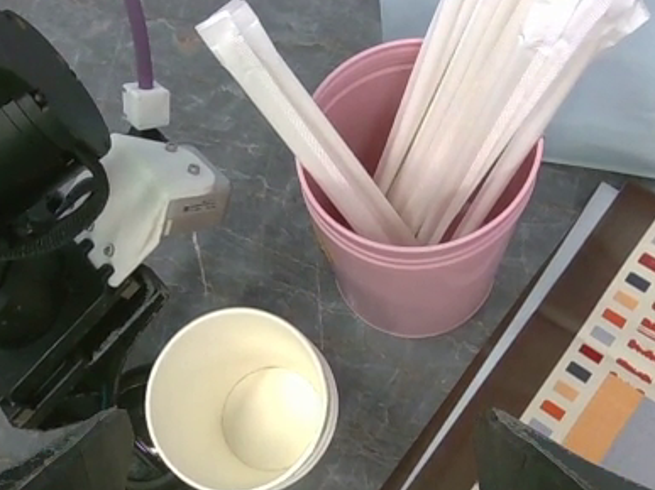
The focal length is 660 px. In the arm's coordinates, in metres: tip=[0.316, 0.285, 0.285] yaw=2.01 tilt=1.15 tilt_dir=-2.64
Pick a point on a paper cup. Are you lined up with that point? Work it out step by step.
Paper cup: at (242, 401)
Where the gripper would land if it went straight down: (366, 486)
Error right in the image ≈ -0.070 m
Error up in the image ≈ 0.049 m
Image right, in the arm's axes = (cos(yaw), sin(yaw)) = (cos(2.01), sin(2.01)) = (-0.425, 0.905)
Image up, in the arm's axes = (-sin(yaw), cos(yaw)) = (-0.905, -0.425)
Move = error right × image right + error up × image up = -0.070 × (-0.425, 0.905) + 0.049 × (-0.905, -0.425) = (-0.015, -0.084) m
Target = tip + move = (0.316, 0.285) + (-0.015, -0.084) = (0.301, 0.201) m
Length of the move = √((-0.015)² + (-0.084)²) = 0.085 m
Lined up (within 0.02 m)? 0.085 ≥ 0.02, so no
